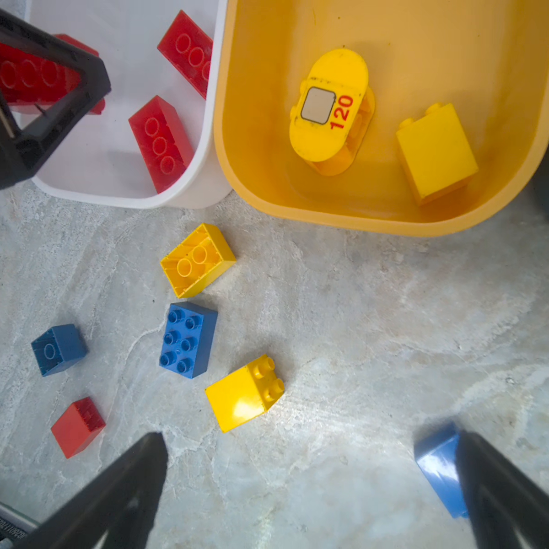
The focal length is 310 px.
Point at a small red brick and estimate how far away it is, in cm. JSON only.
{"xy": [78, 426], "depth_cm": 27.4}
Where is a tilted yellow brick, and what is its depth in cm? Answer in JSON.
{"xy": [245, 393], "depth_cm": 20.7}
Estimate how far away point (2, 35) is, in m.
0.125
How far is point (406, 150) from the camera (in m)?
0.174
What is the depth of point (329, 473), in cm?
22.3
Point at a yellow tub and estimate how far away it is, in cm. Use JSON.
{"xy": [419, 38], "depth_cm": 20.1}
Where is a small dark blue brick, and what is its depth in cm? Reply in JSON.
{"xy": [60, 349], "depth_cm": 26.9}
